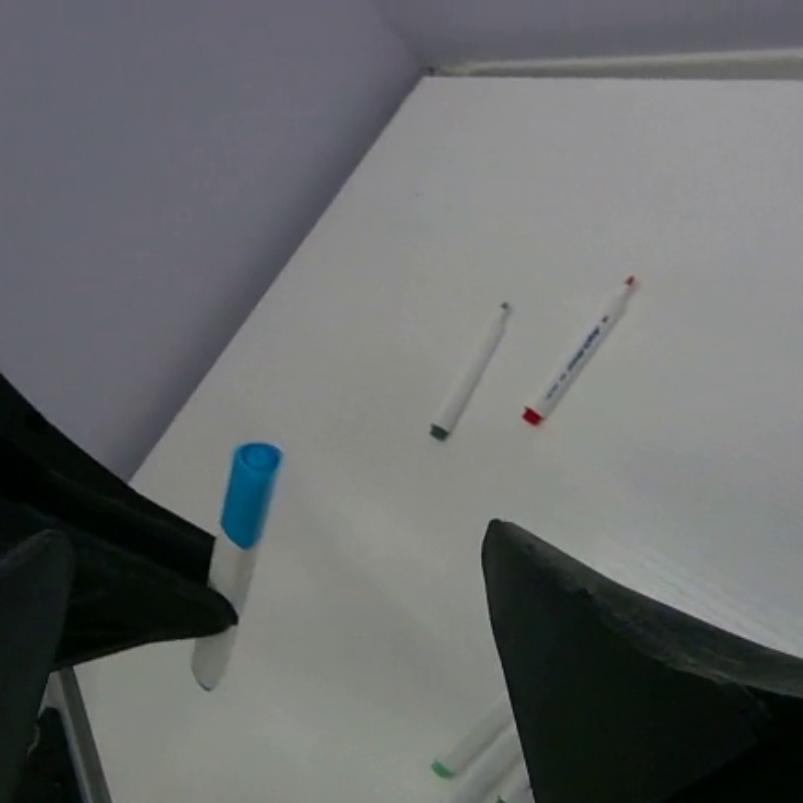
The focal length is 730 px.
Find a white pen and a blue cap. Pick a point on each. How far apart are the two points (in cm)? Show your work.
White pen: at (574, 366), depth ≈ 45.4 cm
Blue cap: at (254, 460), depth ≈ 18.4 cm
Offset in the image plane ≈ 19.0 cm
Depth offset = 45.4 - 18.4 = 27.0 cm
Distance = sqrt(offset in the image plane^2 + depth offset^2) = sqrt(19.0^2 + 27.0^2) = 33.0 cm
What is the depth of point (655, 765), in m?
0.077
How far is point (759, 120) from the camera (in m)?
0.446
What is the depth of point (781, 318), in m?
0.379
